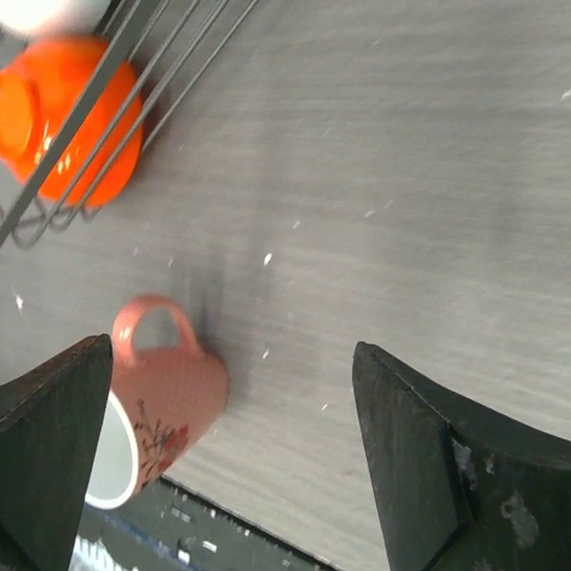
Measure how far the pink mug at (174, 390) is from the gripper's fingertips. Roughly is fine. Tell me briefly. Answer: About 165 millimeters from the pink mug at (174, 390).
